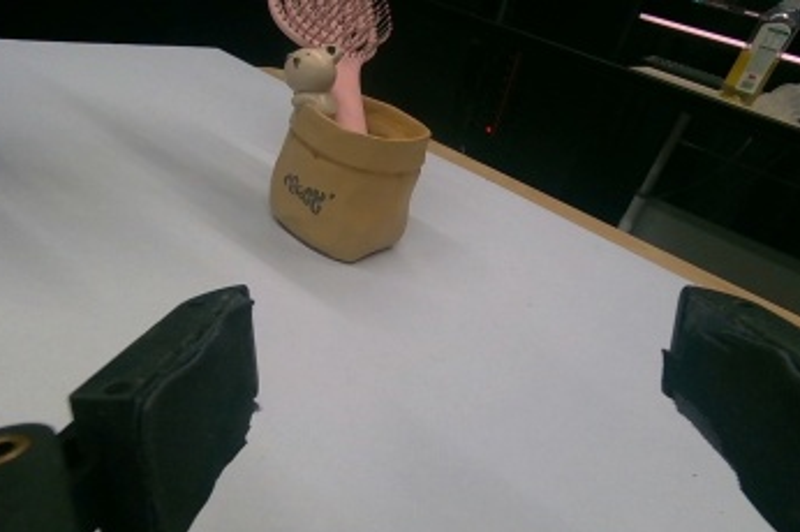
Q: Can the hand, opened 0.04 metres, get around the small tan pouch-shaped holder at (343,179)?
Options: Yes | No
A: No
